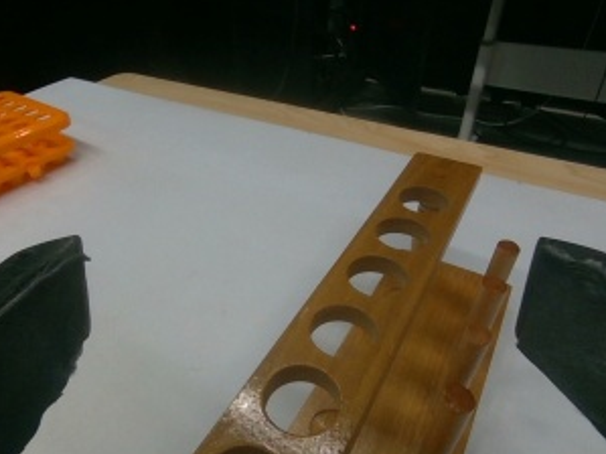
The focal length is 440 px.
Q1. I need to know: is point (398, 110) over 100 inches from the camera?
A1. no

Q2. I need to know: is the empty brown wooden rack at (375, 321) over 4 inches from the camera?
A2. yes

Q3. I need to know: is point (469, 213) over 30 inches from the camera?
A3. no

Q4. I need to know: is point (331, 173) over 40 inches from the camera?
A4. no

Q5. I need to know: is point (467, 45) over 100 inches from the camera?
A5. no

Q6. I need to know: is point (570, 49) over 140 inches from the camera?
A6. no

